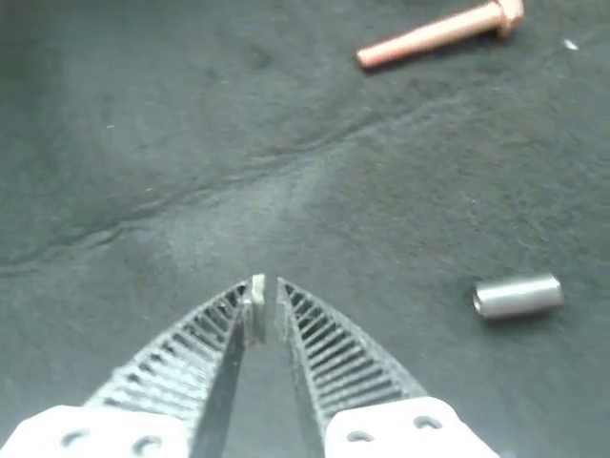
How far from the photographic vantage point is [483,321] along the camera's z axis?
204 mm

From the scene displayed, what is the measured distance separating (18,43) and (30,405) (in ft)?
0.661

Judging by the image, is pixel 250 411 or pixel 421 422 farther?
pixel 250 411

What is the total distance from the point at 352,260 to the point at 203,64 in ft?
0.411

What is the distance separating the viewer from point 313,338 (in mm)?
98

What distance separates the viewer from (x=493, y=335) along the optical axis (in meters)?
0.203

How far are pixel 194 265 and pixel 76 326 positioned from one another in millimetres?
76

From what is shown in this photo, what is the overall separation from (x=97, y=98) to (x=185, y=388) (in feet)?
0.642

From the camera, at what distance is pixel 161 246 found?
0.227 metres

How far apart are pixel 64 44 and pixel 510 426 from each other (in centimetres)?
29.8

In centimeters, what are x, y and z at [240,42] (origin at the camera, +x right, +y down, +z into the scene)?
(-2.8, -9.1, 22.0)

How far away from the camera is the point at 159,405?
8.1 cm

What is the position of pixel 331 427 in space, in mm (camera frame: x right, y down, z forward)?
(6, 35, 74)

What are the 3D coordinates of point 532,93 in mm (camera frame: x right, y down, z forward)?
(107, -59, 198)

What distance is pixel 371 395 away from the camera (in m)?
0.083

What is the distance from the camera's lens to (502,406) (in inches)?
8.01

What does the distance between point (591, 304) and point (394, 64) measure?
0.469ft

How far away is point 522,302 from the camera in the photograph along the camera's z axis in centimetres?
19.7

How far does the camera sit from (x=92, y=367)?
236 millimetres

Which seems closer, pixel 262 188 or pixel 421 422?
pixel 421 422

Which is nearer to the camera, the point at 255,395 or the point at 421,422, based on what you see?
the point at 421,422
